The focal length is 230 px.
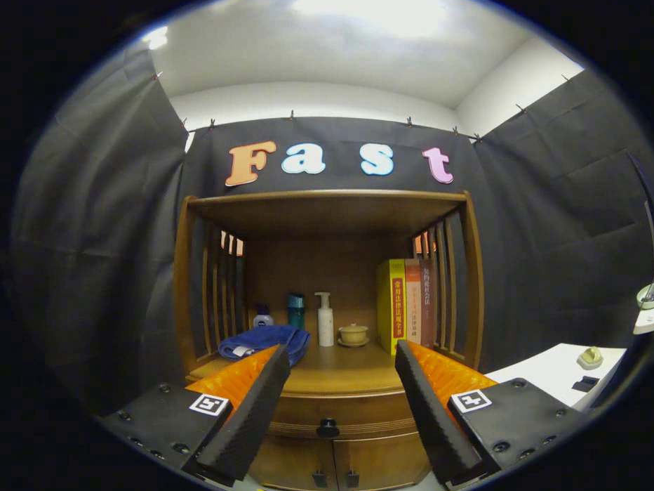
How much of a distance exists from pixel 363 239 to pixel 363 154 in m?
0.632

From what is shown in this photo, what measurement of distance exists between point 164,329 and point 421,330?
1083 millimetres

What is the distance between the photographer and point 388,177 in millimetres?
1146

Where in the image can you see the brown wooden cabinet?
(328,289)

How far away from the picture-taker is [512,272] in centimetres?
104.0

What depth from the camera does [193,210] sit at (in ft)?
1.480

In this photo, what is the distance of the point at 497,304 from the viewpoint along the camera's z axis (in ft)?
3.273

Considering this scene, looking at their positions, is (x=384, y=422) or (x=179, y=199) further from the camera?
(x=179, y=199)

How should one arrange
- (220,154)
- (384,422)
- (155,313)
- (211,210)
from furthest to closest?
(220,154) → (155,313) → (211,210) → (384,422)

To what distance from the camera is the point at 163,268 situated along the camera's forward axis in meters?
0.887

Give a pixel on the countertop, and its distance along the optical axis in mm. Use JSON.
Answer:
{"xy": [344, 376], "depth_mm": 445}

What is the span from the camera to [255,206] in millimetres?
483

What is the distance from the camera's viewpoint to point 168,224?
3.084ft

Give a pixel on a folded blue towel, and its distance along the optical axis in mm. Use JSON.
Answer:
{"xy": [265, 341], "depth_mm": 553}

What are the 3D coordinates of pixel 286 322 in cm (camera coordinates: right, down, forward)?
(-15.4, 32.3, 80.3)

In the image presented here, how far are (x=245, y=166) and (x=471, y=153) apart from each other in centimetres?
144.1

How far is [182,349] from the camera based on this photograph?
0.379 m

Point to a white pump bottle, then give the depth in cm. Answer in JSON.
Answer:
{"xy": [325, 320], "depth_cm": 74.9}

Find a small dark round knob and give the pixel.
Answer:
(328,428)

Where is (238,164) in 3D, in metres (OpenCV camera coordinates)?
(-0.481, -0.505, 1.112)

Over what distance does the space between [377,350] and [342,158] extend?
1.052m
